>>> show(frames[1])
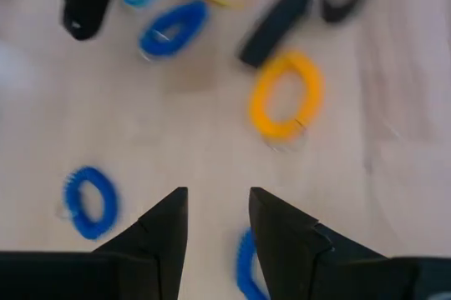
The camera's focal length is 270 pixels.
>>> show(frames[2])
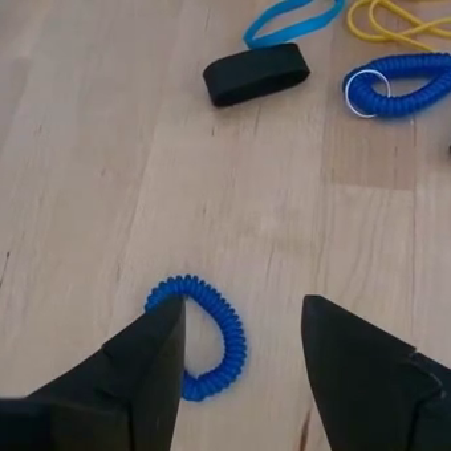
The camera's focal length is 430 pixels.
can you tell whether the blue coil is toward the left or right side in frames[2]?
Right.
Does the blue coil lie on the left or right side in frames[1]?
Left.
